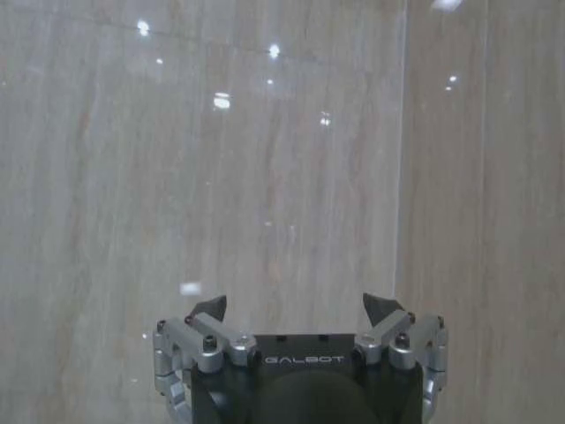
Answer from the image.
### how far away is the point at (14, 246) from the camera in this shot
0.602 meters

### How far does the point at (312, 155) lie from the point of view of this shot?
0.642 meters

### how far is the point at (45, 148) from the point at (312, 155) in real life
0.586 meters

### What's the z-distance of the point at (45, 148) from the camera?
0.619 meters

